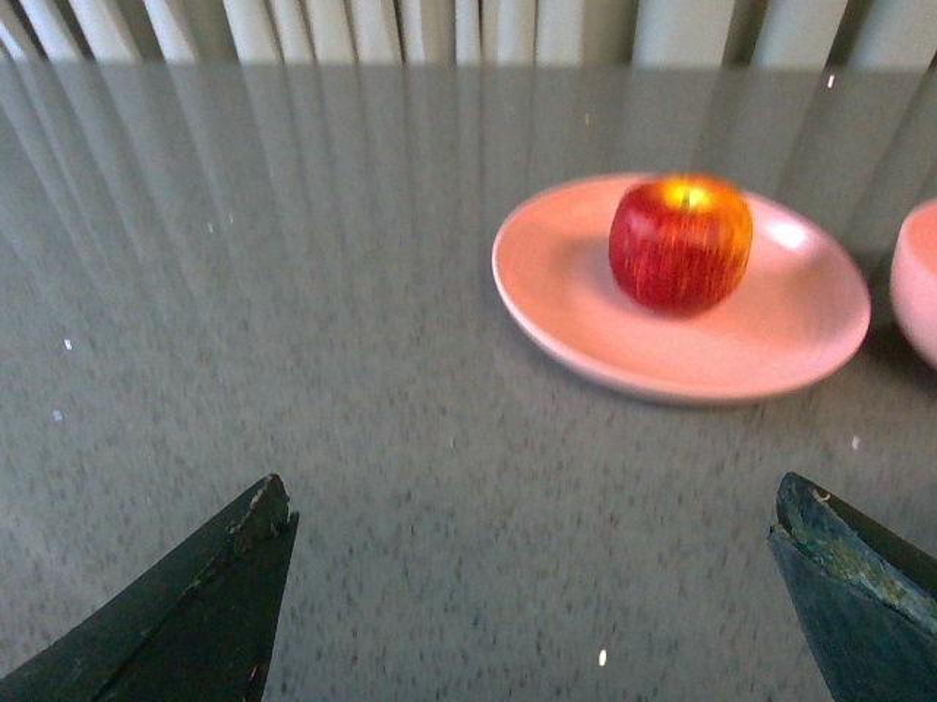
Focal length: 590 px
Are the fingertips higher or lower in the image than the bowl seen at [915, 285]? The fingertips are lower in the image.
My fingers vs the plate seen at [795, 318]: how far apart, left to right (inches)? Roughly 6.5in to the right.
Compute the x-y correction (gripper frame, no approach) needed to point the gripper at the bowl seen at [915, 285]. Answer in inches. You'd move 7.6in to the right and 1.3in down.
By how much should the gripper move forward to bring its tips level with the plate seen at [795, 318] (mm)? Approx. 200mm.
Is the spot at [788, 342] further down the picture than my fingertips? Nope.
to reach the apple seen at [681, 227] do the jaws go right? Yep
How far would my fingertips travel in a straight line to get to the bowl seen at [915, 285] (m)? Approximately 0.257m.
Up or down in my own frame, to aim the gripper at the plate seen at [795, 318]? It's down in the gripper's frame.
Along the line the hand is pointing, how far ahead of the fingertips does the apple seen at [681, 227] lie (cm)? Approximately 18.9cm.
